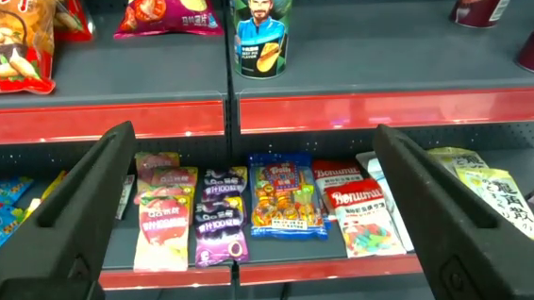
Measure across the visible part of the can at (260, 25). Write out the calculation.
Actual size ~ 6.0 cm
Edge pixels: (234, 25), (288, 25)
Size in the image = 288 - 234 = 54 px
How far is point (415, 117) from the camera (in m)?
0.357
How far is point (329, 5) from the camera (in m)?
0.571
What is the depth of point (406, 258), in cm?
63.9
